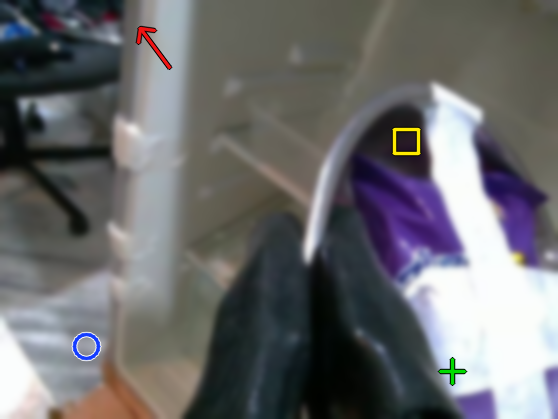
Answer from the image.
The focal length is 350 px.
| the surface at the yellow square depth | 139 millimetres |
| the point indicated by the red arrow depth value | 223 millimetres |
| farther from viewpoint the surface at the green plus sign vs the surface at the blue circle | the surface at the blue circle |
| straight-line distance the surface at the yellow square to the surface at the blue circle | 839 millimetres |
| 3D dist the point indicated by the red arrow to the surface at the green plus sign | 243 millimetres |
